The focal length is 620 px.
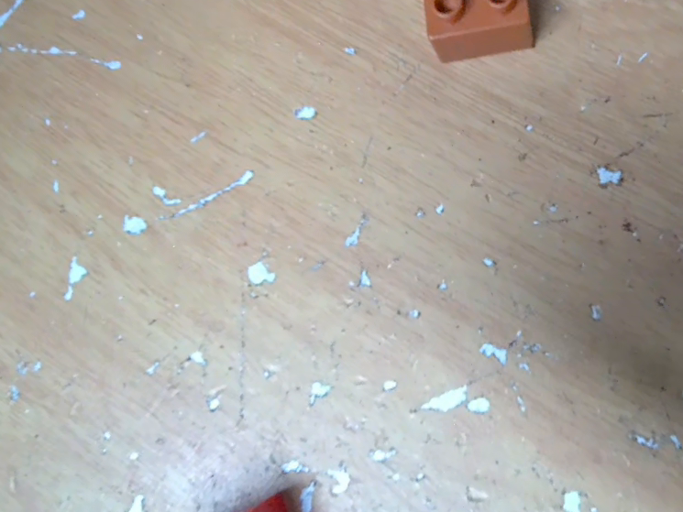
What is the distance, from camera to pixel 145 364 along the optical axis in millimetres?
227

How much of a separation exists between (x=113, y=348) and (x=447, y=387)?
11.5 cm

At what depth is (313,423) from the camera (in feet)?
0.670

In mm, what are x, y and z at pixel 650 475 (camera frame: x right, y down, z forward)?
(89, 59, 167)

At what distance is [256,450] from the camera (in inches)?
8.28

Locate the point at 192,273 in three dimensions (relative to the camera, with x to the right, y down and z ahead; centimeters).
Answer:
(-4.7, 0.5, 22.4)

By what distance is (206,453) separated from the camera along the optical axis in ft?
0.709

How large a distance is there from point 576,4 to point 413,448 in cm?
14.2

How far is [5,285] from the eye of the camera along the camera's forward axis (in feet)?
0.816

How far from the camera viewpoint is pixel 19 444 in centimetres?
24.1

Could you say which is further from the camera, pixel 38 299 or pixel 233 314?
pixel 38 299

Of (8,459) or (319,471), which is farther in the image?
(8,459)

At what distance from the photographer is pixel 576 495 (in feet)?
0.571

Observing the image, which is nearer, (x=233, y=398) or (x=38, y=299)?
(x=233, y=398)

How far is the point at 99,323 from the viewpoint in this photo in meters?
0.234

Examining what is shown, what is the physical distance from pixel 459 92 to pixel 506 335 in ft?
0.246

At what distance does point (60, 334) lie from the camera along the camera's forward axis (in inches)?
9.42

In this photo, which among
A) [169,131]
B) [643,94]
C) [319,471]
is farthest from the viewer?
[169,131]

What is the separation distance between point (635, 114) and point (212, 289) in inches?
5.84

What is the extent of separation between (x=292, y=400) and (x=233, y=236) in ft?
0.179

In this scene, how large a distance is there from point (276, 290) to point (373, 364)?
4.0 cm

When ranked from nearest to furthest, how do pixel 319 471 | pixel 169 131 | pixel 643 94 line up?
pixel 643 94
pixel 319 471
pixel 169 131

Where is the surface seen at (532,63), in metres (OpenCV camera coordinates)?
(0.062, -0.058, 0.188)
